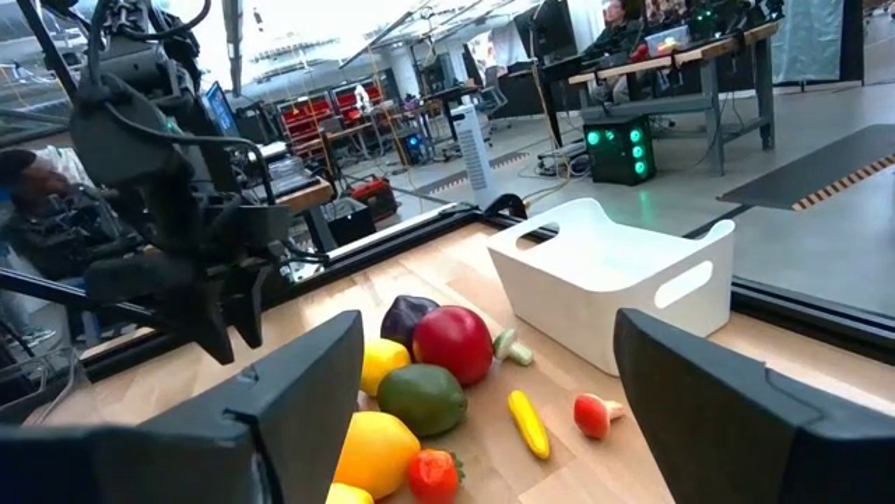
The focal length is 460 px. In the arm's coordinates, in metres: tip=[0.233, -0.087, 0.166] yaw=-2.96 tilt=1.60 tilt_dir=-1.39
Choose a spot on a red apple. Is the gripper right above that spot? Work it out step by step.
Red apple: pixel (453, 343)
Going straight down, the gripper lands: below the image
Offset right in the image ≈ -0.045 m
Offset up in the image ≈ 0.232 m
Image right, in the arm's axes = (cos(yaw), sin(yaw)) = (cos(-2.96), sin(-2.96)) = (-0.984, -0.181)
Image up, in the arm's axes = (-sin(yaw), cos(yaw)) = (0.181, -0.984)
Move = offset right · image right + offset up · image up = -0.045 · (-0.984, -0.181) + 0.232 · (0.181, -0.984) = (0.086, -0.220) m
Goal = tip + move = (0.233, -0.087) + (0.086, -0.220) = (0.319, -0.307) m
Length of the move = √(0.086² + (-0.220)²) = 0.236 m
Lined up (within 0.02 m)? 0.236 ≥ 0.02, so no
